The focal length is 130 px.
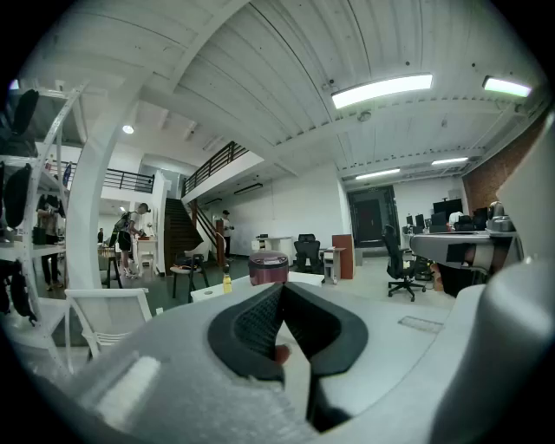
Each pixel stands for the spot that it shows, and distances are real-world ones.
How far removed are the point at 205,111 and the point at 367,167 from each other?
3861 mm

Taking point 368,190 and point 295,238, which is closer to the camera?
point 295,238

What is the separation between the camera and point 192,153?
17.296ft

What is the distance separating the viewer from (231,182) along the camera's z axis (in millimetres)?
3553

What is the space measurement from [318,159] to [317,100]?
5.465 ft

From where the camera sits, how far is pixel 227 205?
16.469 ft

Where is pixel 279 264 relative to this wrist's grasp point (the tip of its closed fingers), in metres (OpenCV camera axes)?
(-0.006, 0.209, 0.600)

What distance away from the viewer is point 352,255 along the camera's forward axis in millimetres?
2559

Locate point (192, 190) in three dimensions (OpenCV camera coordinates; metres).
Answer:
(-3.567, -1.149, 4.713)

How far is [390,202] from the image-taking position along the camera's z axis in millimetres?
4170

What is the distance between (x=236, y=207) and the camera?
186.48 inches

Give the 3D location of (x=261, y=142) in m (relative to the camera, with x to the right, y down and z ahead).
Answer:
(-0.318, -1.357, 2.135)

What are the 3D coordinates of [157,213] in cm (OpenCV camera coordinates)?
(-288.8, -10.9, 243.3)

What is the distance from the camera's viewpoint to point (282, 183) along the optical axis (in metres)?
3.778

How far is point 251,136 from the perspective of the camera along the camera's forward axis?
191.8 cm

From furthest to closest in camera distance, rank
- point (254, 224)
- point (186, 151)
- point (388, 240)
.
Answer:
1. point (186, 151)
2. point (254, 224)
3. point (388, 240)

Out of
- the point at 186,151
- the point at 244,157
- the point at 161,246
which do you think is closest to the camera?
the point at 161,246

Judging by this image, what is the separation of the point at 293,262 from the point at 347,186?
3210 mm

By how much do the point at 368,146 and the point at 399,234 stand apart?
11.938 feet

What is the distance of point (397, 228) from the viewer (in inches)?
152.74

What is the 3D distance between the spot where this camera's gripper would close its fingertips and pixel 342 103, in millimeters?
1790

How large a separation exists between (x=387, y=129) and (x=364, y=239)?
167.32 inches

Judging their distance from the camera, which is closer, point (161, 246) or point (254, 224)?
point (161, 246)

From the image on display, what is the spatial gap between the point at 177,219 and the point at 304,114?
5051mm

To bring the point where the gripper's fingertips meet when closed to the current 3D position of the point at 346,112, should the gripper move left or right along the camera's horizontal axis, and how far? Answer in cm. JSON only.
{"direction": "right", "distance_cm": 102.4}

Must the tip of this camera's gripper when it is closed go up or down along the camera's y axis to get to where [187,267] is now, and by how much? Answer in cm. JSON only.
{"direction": "down", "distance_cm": 52.1}

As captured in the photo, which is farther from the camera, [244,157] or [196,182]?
[196,182]
